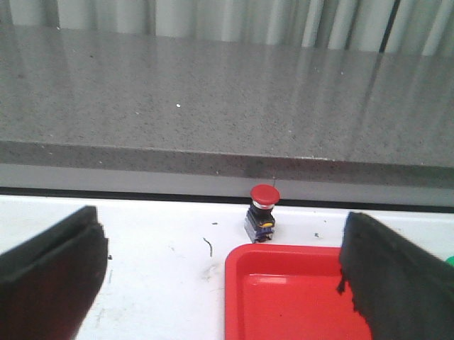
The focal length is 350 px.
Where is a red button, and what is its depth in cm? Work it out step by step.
Position in the image: (264, 194)
Edges: (250, 194), (279, 194)
Size in the image = 279 - 250 = 29 px
Physical size ≈ 3.8 cm
Depth = focal length * physical size / size in the image = 350 * 3.8 / 29 = 45.9 cm
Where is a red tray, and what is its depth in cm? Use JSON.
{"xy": [282, 297], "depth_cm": 40.6}
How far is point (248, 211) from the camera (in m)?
0.477
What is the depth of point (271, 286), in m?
0.417
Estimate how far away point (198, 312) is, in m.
0.385
